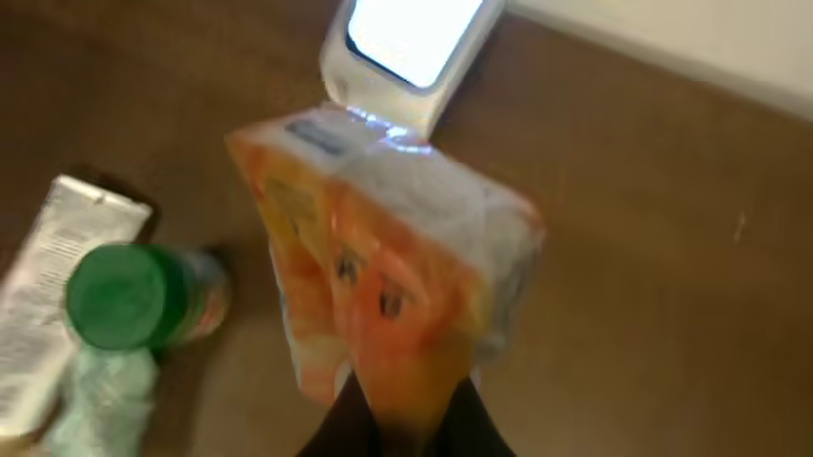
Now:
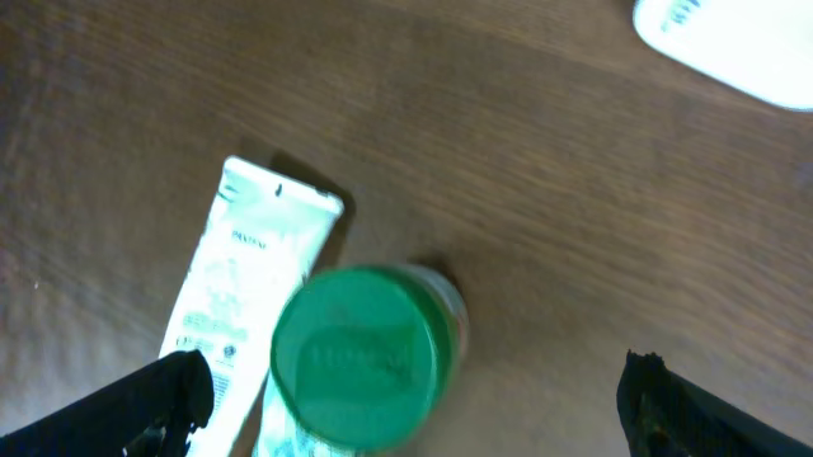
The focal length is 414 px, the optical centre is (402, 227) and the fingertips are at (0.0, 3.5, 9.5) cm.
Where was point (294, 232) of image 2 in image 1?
[110, 228]
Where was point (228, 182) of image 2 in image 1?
[56, 193]
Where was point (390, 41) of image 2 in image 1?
[187, 102]
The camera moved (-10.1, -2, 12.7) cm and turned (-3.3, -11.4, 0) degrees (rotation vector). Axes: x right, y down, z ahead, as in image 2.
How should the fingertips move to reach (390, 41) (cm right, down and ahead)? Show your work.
In image 1: (187, 102)
Lens distortion: small
Without the rotation = (187, 102) rotated by (3.3, 11.4, 0) degrees = (280, 86)
Disparity in x = 280 - 390 = -110 px
Pixels from centre = 280 - 402 = -122 px
Depth = (focal length × move right - pixels from centre × move ahead) / disparity = (414 × (-10.1) - (-122) × 12.7) / (-110) = (-4181.4 - (-1549.4)) / (-110) = -2632 / (-110) = 23.9 cm
Right of the camera = (x - centre x) × depth / focal length = (390 - 402) × 23.9 / 414 = -0.7 cm
Down from the camera = (y - centre y) × depth / focal length = (41 - 227) × 23.9 / 414 = -10.7 cm
From the fingertips = (right, down, depth) - fingertips = (-0.7, -10.7, 23.9) - (0.0, 3.5, 9.5) = (-0.7, -14.2, 14.4) cm
Would closing now pinch that exact spot? no
